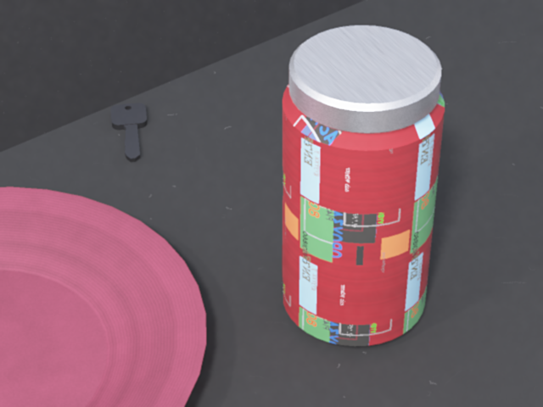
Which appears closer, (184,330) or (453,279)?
(184,330)

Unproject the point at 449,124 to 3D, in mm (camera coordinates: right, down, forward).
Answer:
(104, -46, 742)

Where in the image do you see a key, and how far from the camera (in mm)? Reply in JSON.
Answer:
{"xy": [131, 124], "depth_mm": 738}

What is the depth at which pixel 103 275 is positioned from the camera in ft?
2.06

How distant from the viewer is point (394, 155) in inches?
20.72

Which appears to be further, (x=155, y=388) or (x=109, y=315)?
(x=109, y=315)

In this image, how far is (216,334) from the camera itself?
0.61 meters

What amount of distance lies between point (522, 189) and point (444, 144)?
0.185 feet

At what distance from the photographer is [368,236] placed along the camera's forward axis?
553 millimetres

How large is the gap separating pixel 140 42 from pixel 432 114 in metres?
0.72

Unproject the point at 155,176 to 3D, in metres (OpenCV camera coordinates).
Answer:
(-0.064, -0.015, 0.705)

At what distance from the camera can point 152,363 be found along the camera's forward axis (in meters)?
0.58

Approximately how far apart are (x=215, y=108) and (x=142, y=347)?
20.9 centimetres

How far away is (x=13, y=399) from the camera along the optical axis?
574 mm

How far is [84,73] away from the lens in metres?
1.19

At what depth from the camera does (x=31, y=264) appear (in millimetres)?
641

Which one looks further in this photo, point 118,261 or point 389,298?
point 118,261

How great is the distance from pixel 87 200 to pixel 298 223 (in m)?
0.14
